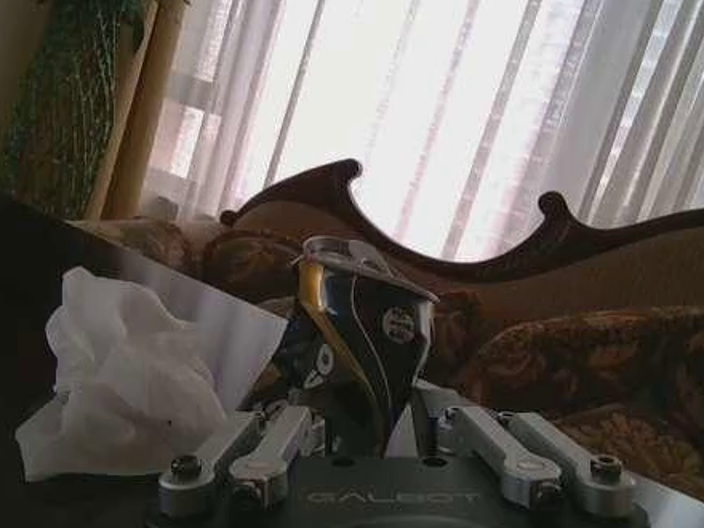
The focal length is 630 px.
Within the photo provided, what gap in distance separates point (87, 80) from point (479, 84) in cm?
131.8

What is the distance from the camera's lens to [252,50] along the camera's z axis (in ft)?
8.191

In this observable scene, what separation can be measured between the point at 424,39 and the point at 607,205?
0.863 metres

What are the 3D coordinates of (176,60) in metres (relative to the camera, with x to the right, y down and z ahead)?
(-0.743, -0.868, 2.635)

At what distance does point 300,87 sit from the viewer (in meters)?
2.415

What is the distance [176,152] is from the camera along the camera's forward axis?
105.06 inches

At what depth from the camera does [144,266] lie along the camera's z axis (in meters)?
0.486

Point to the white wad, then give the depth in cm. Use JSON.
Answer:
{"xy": [130, 380], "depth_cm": 24.4}

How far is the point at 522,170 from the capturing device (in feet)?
7.085

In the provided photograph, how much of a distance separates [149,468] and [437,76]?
2.171 m

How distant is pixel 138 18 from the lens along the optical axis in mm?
1993

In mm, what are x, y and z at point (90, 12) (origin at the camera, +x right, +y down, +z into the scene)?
(-799, -771, 1885)

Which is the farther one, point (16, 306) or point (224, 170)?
point (224, 170)

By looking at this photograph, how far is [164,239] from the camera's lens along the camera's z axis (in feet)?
4.974

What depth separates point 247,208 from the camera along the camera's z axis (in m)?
1.842

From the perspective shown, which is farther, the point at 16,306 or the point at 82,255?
the point at 82,255

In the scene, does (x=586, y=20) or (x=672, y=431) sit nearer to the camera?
(x=672, y=431)

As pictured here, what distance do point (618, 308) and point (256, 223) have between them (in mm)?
984
